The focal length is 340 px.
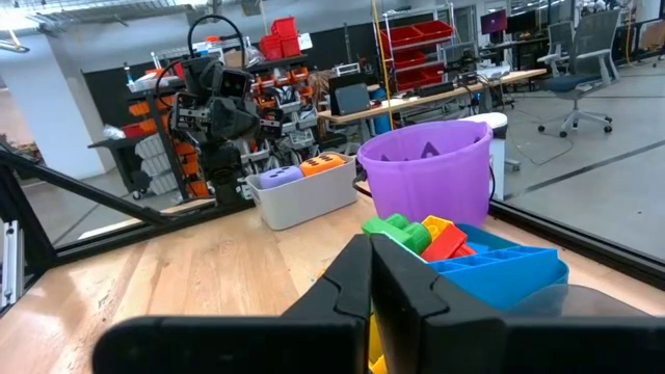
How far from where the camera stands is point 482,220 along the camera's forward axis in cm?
43.9

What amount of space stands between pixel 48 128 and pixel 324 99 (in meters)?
4.262

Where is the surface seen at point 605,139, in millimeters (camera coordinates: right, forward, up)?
(2618, 3212, 486)

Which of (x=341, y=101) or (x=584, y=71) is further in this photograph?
(x=584, y=71)

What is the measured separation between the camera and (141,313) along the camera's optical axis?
0.435 metres

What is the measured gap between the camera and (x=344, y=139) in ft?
13.482

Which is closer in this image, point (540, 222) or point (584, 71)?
point (540, 222)

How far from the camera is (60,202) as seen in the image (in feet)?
14.623

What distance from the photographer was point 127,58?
468.5cm

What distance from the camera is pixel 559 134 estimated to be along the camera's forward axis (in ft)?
11.782

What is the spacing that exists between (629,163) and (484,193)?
3068 mm

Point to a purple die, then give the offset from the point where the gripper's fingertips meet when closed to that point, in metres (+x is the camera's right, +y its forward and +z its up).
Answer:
(278, 177), offset (-0.111, 0.508, 0.042)

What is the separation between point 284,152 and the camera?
247.6cm

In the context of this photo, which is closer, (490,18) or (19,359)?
(19,359)

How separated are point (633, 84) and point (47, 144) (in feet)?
27.649

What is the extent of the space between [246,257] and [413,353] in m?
0.489

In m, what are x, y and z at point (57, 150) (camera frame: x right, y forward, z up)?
(-3.868, 4.655, 0.559)

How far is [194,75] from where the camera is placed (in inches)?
22.45
